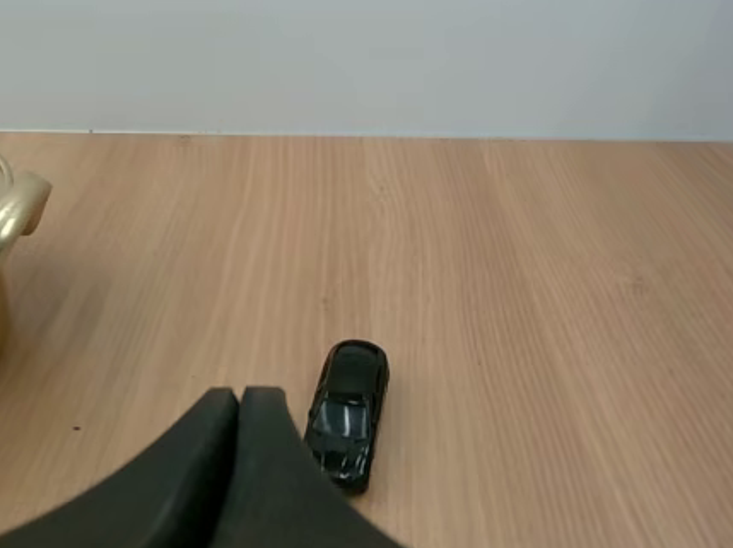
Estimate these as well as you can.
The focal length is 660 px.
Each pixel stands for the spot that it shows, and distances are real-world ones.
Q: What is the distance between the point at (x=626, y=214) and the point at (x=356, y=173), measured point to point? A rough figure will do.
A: It's about 17 centimetres.
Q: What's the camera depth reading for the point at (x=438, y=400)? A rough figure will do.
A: Looks like 29 centimetres.
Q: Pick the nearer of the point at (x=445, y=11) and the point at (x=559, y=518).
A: Pretty sure it's the point at (x=559, y=518).
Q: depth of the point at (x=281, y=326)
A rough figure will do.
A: About 32 centimetres.
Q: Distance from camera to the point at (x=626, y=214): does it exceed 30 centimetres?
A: Yes.
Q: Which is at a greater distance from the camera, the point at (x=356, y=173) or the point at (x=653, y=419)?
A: The point at (x=356, y=173), it's more distant.
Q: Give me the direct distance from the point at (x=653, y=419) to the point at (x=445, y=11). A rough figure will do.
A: Looks like 28 centimetres.
